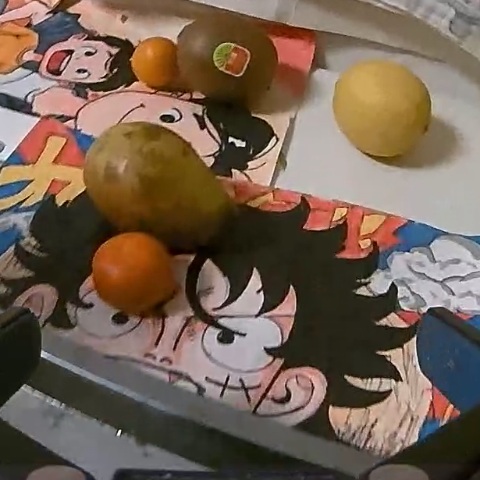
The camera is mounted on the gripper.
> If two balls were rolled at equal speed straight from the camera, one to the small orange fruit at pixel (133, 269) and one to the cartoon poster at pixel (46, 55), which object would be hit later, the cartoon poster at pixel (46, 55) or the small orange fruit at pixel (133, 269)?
The cartoon poster
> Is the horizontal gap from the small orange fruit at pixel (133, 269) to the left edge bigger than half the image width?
No
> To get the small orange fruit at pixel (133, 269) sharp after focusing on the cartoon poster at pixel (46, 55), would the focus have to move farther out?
No
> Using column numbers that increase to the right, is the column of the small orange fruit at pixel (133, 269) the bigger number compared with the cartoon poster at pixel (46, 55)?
Yes
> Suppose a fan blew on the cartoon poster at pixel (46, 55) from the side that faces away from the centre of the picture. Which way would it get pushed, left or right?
Right
